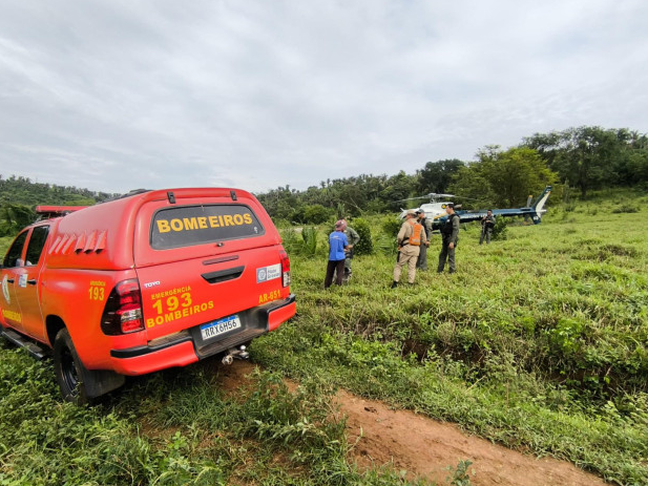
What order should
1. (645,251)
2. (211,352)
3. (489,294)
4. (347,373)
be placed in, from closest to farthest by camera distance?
1. (211,352)
2. (347,373)
3. (489,294)
4. (645,251)

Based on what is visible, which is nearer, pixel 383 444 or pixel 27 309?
pixel 383 444

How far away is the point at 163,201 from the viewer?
2864 millimetres

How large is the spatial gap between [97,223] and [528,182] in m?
31.0

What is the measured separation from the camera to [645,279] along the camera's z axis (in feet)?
16.5

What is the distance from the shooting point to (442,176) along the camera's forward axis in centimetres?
5393

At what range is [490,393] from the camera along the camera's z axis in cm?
318

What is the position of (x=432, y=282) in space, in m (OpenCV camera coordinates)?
(2.02, 0.75, 6.17)

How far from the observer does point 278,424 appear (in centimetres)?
243

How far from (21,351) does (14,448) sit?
82.1 inches

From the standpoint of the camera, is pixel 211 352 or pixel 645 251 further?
pixel 645 251

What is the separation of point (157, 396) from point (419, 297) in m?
3.62

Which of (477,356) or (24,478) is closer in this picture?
(24,478)

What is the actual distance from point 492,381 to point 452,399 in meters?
0.75

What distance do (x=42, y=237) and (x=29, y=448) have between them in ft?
6.90

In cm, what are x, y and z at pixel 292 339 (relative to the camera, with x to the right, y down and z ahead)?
(-40, 124, 429)

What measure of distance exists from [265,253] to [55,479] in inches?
83.8

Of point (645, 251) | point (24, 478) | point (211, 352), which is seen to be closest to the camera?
point (24, 478)

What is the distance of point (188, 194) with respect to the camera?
3.05m

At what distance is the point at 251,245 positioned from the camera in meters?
3.27

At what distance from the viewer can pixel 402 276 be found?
696 cm

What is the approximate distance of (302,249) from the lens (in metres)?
10.7

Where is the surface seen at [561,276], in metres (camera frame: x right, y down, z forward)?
(4.10, 0.59, 5.68)
